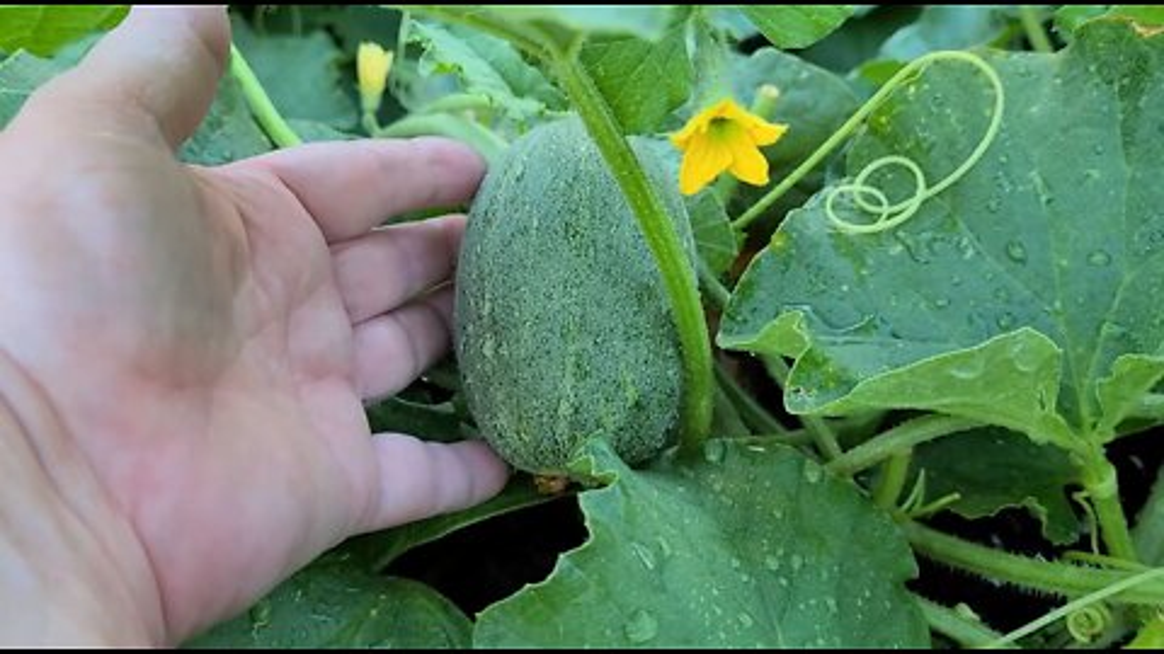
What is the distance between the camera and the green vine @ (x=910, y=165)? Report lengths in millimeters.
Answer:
769 mm
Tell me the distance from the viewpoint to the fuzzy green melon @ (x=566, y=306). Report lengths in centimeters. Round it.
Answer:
73 cm
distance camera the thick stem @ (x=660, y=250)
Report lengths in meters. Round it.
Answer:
0.71 m
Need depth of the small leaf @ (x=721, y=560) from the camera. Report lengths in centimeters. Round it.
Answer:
69 cm
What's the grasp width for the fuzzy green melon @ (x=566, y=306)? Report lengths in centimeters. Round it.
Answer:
6 cm
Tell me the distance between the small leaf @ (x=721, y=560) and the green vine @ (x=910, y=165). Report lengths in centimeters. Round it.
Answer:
15 cm
